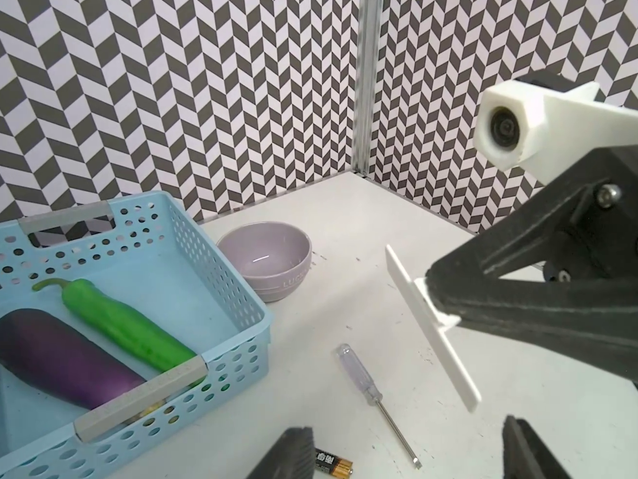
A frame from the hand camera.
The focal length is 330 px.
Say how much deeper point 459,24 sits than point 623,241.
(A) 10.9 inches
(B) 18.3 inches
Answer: (B) 18.3 inches
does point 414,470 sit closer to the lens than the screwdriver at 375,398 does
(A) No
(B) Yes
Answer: (B) Yes
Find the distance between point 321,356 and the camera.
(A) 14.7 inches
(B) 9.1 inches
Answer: (A) 14.7 inches
